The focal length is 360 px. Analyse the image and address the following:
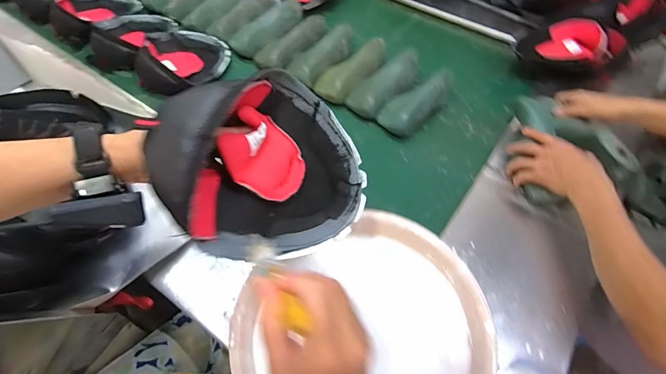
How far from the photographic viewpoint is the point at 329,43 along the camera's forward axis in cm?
92.9

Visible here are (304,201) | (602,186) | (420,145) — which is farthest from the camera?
(420,145)

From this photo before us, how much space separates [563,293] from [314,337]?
60.6 cm

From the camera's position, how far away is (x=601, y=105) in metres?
0.719

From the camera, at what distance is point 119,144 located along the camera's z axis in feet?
1.094

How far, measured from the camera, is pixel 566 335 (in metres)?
0.571

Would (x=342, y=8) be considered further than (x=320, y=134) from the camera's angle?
Yes

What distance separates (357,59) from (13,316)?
78.5 cm

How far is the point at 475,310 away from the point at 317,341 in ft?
0.959

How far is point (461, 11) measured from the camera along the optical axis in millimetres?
1113

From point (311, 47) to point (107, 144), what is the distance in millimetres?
714

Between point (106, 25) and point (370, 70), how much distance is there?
73.6cm

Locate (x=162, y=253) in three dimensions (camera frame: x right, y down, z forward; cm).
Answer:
(-27.1, 10.7, 56.9)

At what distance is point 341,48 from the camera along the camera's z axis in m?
0.924

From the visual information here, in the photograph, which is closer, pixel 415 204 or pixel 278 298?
pixel 278 298

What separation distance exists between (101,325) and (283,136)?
0.457 meters

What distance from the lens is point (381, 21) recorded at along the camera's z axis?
3.587 ft

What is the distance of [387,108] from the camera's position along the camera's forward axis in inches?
33.12

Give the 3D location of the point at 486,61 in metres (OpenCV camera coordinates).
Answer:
(0.430, -0.350, 0.997)

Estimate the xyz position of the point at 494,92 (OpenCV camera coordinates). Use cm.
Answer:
(42.3, -24.8, 93.7)

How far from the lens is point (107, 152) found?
0.329m

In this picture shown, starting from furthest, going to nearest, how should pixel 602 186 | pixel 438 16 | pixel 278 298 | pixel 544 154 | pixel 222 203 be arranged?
pixel 438 16 → pixel 544 154 → pixel 602 186 → pixel 222 203 → pixel 278 298

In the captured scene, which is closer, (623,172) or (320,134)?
(320,134)
